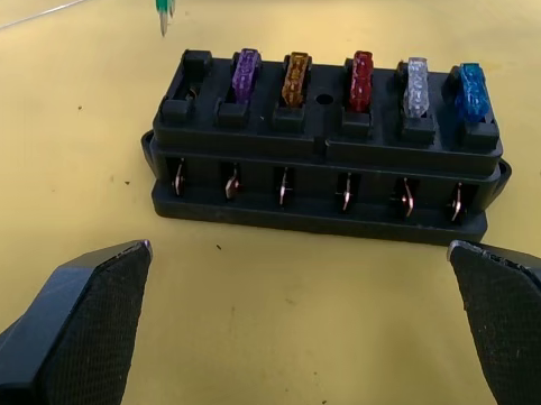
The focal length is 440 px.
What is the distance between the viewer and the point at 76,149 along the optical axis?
157 millimetres

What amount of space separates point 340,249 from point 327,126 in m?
0.036

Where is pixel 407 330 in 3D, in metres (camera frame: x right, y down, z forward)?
(0.034, 0.032, 0.112)

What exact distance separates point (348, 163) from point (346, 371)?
0.174ft

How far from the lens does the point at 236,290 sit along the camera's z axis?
0.122m

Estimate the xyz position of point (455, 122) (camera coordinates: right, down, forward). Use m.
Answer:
(0.049, -0.021, 0.121)

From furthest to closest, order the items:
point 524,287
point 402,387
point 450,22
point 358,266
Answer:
point 450,22 > point 358,266 > point 402,387 > point 524,287

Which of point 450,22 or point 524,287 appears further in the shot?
point 450,22

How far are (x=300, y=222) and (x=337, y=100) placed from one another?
0.119ft

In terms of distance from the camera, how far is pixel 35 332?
61 millimetres

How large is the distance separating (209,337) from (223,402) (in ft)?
0.055

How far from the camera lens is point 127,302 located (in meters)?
0.084

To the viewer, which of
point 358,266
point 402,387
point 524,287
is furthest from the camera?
point 358,266

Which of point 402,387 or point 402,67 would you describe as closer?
point 402,387

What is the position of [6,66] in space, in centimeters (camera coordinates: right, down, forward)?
(-11.5, -5.9, 19.1)

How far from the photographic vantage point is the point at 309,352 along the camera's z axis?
109 millimetres

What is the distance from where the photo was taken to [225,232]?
134mm

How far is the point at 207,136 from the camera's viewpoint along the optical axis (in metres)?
0.120

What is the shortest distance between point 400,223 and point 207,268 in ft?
0.181

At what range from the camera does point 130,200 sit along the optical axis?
0.464 feet

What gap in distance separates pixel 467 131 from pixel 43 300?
100 millimetres

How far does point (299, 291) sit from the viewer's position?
4.79 inches

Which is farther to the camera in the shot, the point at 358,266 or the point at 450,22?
the point at 450,22
